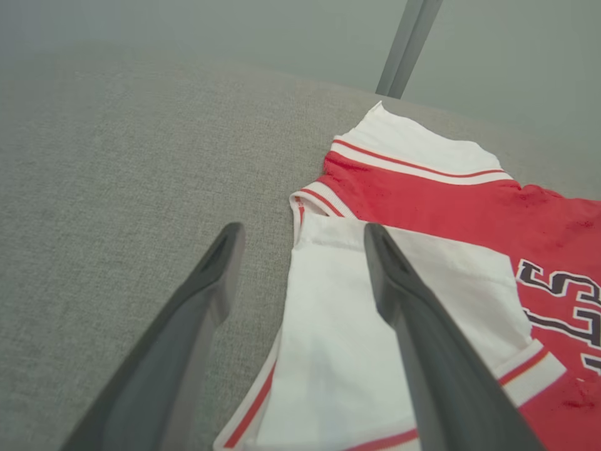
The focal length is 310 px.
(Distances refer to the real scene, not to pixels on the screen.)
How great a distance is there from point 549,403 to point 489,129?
33.8 cm

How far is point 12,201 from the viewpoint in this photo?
17.1 centimetres

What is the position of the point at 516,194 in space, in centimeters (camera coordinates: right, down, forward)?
(17.9, -2.6, 25.0)

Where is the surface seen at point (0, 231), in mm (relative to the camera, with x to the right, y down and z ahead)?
(-163, 4, 158)

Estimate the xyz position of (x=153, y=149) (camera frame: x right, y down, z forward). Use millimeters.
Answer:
(-109, -57, 223)

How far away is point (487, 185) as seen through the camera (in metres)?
0.254

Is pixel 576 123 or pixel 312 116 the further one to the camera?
pixel 576 123

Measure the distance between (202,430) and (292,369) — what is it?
44 mm

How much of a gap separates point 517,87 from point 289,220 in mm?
795

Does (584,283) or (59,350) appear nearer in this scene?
(59,350)

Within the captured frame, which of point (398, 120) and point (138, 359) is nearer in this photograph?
point (138, 359)

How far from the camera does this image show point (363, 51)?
0.664m

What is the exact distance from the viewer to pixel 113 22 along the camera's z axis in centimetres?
63.7

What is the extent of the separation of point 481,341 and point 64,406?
0.193m

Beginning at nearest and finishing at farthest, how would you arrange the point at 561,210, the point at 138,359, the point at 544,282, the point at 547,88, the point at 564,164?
1. the point at 138,359
2. the point at 544,282
3. the point at 561,210
4. the point at 564,164
5. the point at 547,88

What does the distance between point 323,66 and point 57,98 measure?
1.881ft

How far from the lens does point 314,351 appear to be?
14.6 centimetres

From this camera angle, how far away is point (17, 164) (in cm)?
19.1

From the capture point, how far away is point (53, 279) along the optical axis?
148 mm

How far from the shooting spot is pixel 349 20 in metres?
0.625

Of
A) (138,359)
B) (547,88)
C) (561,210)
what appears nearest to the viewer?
(138,359)

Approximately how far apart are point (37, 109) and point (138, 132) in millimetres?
92

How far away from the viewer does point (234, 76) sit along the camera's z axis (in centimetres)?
34.4
